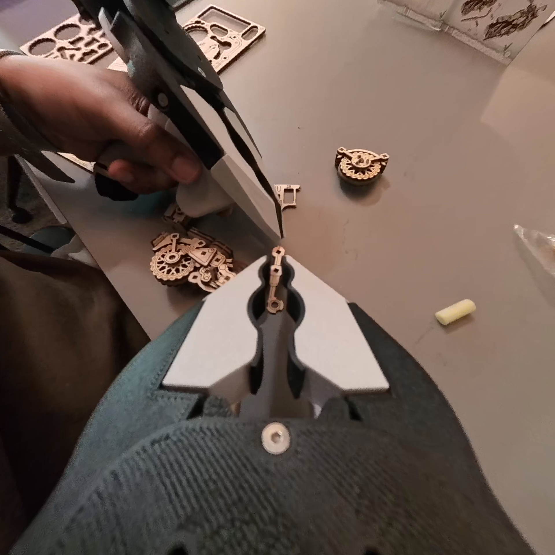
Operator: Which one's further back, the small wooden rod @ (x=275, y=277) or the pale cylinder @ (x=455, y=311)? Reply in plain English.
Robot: Ranking the small wooden rod @ (x=275, y=277) and the pale cylinder @ (x=455, y=311) by depth, the farther comes out as the pale cylinder.
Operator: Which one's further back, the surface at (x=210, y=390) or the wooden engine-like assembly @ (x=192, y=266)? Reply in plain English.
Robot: Ranking the surface at (x=210, y=390) and the wooden engine-like assembly @ (x=192, y=266) by depth, the farther comes out as the wooden engine-like assembly @ (x=192, y=266).
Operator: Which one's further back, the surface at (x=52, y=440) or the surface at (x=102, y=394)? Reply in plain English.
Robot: Ranking the surface at (x=52, y=440) and the surface at (x=102, y=394) by depth, the farther comes out as the surface at (x=102, y=394).
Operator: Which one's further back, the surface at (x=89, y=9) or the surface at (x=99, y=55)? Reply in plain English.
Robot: Ranking the surface at (x=89, y=9) and the surface at (x=99, y=55) by depth, the farther comes out as the surface at (x=99, y=55).
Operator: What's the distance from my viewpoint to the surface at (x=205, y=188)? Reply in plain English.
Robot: The distance from the camera to the surface at (x=205, y=188) is 156 mm.
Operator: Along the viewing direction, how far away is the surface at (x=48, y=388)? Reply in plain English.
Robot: The depth of the surface at (x=48, y=388) is 141 mm.
